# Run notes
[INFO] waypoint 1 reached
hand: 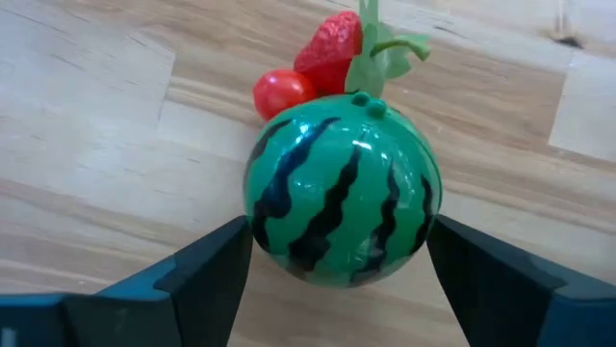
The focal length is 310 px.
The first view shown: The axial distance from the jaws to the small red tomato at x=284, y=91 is 26 mm.
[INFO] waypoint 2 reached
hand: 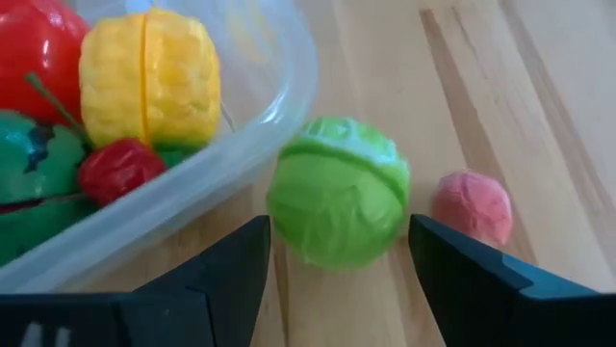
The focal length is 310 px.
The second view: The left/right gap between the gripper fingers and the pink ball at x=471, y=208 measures 46 mm right.
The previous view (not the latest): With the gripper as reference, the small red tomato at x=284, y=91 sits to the left.
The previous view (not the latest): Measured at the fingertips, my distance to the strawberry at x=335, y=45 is 64 mm.
